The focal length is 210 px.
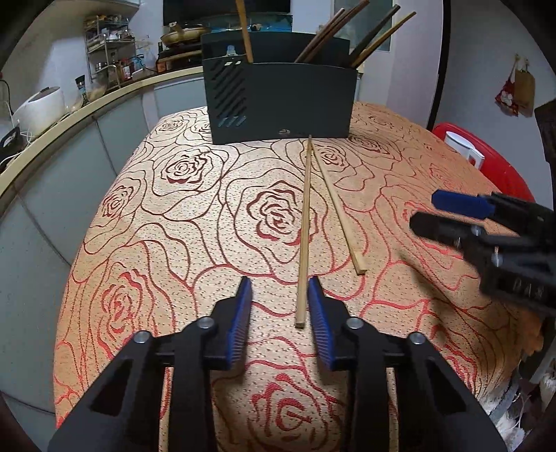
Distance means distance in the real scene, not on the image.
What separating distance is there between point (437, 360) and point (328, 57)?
14.12 inches

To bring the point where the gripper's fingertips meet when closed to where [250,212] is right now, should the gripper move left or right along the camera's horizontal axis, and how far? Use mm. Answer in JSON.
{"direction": "left", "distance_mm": 23}

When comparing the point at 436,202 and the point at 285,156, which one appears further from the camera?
the point at 285,156

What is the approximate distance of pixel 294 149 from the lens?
0.876 ft

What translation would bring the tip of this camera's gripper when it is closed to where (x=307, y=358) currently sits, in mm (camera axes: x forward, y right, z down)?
(-29, 16, 35)

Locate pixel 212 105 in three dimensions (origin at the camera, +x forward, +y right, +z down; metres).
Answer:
(0.239, -0.085, -0.166)

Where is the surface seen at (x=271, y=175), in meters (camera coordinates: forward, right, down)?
(0.221, -0.006, -0.058)

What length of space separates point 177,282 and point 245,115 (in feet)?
0.755

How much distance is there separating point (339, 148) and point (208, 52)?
219 millimetres

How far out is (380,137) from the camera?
32.1cm

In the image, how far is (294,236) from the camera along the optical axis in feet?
0.531

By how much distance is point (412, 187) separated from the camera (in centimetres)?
21.5

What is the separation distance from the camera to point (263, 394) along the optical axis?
8.7cm

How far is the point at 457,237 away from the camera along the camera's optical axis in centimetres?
9.0

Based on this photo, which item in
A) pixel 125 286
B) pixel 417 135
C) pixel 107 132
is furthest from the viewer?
pixel 107 132

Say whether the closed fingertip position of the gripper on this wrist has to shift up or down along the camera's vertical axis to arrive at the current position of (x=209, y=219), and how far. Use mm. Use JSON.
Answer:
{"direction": "up", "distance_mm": 45}

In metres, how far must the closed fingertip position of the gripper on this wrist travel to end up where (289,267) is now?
0.018

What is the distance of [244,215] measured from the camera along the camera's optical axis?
17.8 cm

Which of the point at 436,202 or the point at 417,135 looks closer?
the point at 436,202

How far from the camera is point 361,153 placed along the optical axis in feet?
0.879

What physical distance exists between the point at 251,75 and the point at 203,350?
28.2 cm

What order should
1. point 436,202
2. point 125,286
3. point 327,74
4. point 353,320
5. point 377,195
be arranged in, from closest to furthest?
point 353,320 < point 125,286 < point 436,202 < point 377,195 < point 327,74

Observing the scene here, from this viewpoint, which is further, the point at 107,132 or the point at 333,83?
the point at 107,132

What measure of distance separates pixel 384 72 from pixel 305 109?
0.874 meters

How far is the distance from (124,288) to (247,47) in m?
0.276

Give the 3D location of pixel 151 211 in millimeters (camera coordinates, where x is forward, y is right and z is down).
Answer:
(184, -124, -19)

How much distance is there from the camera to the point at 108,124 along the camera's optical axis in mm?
563
